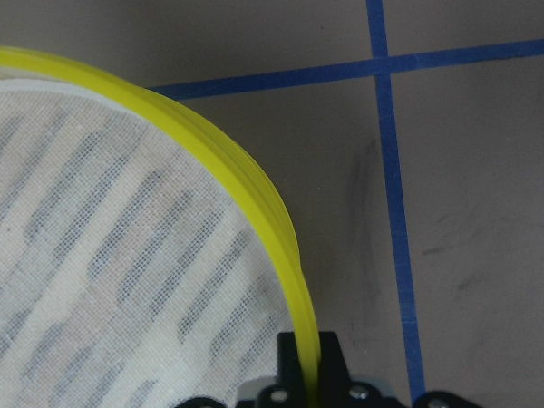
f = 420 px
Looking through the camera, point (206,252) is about 17 cm away.
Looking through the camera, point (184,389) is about 17 cm away.
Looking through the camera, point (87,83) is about 13 cm away.
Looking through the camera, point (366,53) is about 26 cm away.
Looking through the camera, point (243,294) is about 17 cm away.
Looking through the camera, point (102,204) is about 16 cm away.
